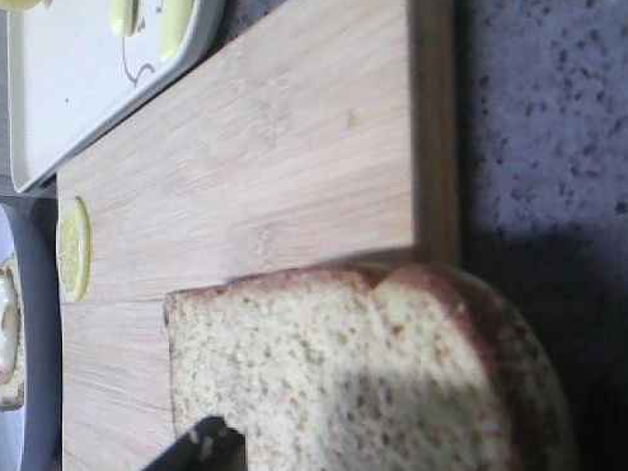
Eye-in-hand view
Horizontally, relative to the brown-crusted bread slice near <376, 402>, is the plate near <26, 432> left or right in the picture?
Left.

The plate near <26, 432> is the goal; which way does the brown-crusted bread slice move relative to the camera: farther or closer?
Farther.

